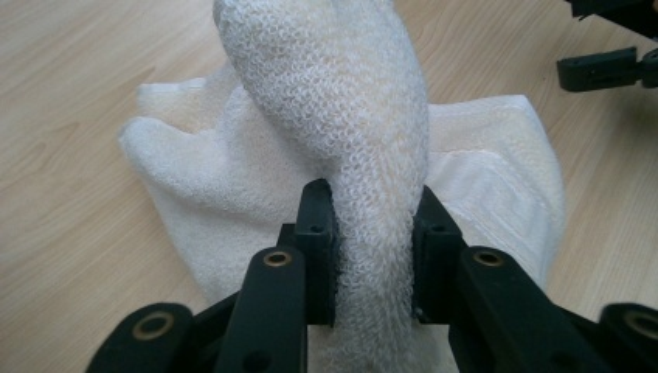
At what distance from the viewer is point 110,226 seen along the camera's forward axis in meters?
0.22

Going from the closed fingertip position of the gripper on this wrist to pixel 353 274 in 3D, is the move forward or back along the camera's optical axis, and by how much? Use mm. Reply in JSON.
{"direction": "back", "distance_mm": 29}

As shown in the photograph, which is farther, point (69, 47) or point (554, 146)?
point (69, 47)

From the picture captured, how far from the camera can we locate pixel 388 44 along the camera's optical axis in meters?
0.09

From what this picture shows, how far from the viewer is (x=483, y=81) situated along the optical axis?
28.0cm

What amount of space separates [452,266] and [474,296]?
1.5 centimetres

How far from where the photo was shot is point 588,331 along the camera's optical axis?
0.06m

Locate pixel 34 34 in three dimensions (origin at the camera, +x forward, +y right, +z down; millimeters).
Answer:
(285, -251, -129)

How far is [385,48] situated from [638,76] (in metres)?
0.20

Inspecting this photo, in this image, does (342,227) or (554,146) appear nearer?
(342,227)

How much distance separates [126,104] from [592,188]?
352 millimetres

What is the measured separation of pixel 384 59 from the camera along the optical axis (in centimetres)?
9.1

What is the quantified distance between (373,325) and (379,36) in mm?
76

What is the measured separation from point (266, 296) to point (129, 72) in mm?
282

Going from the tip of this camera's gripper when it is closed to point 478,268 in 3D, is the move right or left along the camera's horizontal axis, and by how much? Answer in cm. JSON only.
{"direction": "right", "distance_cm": 2.1}

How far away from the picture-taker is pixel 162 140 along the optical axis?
0.21 m

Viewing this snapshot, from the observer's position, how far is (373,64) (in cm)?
8.9

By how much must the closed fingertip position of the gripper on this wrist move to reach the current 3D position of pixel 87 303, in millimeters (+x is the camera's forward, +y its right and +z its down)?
(84, -153, 62)

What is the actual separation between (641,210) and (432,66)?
0.18 meters

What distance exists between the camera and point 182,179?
0.19 m

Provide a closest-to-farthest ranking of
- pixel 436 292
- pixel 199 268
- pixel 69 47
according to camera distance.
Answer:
pixel 436 292, pixel 199 268, pixel 69 47

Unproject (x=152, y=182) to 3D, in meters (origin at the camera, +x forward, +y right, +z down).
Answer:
(0.207, -0.109, -0.003)

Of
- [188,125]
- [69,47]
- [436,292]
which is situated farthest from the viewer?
[69,47]

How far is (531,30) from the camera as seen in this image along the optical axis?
12.10 inches

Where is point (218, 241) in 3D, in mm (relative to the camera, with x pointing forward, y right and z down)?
(189, -62, 31)

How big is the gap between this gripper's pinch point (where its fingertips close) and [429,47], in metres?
0.23
